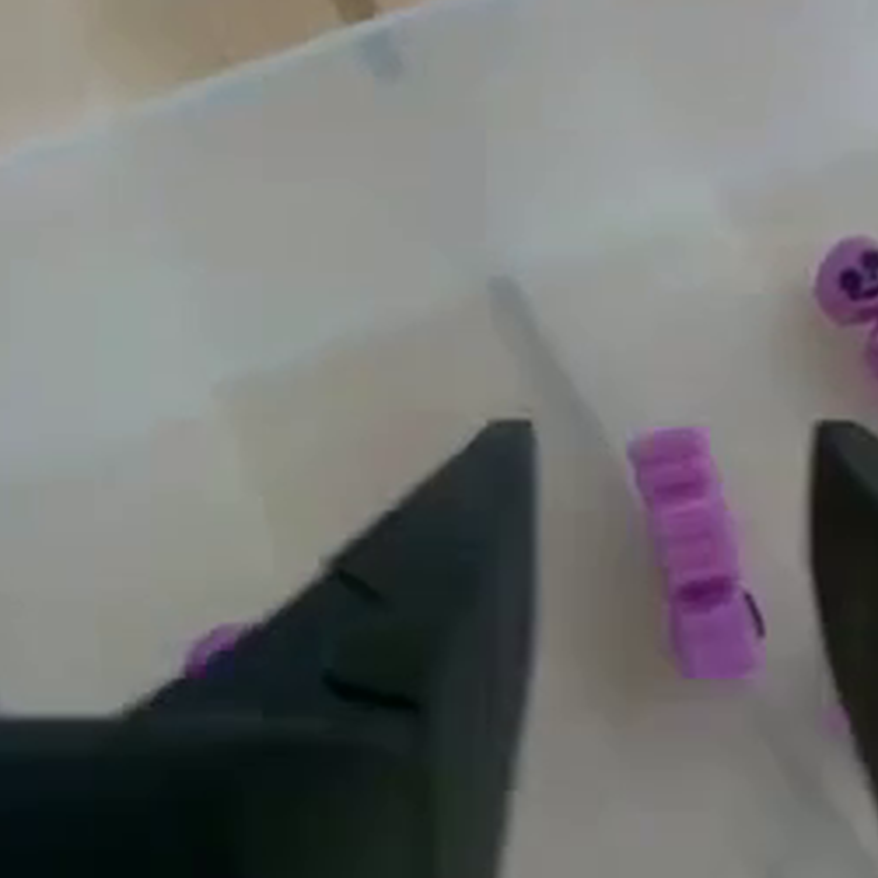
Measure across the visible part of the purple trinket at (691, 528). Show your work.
True size ≈ 3.5 cm
Opposite edges: (667, 431), (728, 675)
Apparent size = sqrt((728 - 667)^2 + (675 - 431)^2) = 252 px
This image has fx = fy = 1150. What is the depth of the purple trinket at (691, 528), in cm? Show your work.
Distance = focal length * true size / apparent size = 1150 * 3.5 / 252 = 16.0 cm
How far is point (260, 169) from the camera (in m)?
0.142
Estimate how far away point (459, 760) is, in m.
0.067
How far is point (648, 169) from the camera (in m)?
0.186
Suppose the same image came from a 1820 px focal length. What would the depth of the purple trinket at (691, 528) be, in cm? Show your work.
Distance = focal length * true size / apparent size = 1820 * 3.5 / 252 = 25.3 cm
